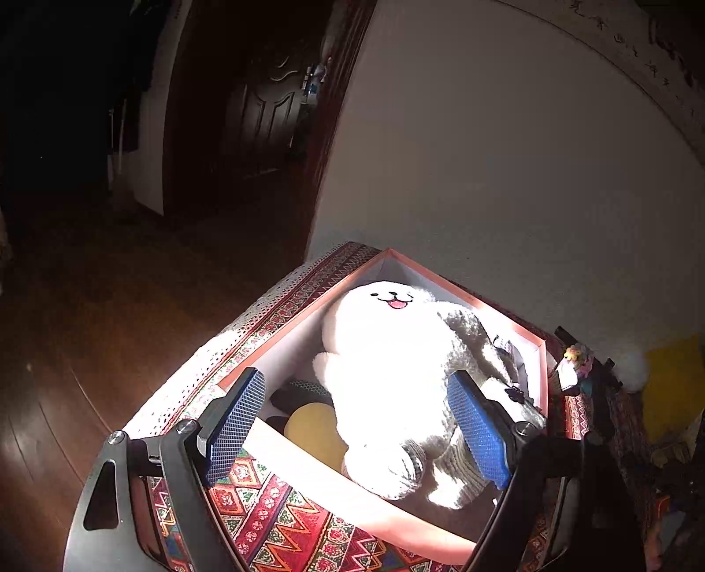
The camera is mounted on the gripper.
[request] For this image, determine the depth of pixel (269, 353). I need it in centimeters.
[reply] 24.1 centimetres.
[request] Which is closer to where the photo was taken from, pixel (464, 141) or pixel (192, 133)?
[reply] Pixel (464, 141).
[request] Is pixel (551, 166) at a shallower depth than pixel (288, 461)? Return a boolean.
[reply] False
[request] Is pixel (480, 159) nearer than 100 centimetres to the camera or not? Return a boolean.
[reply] True
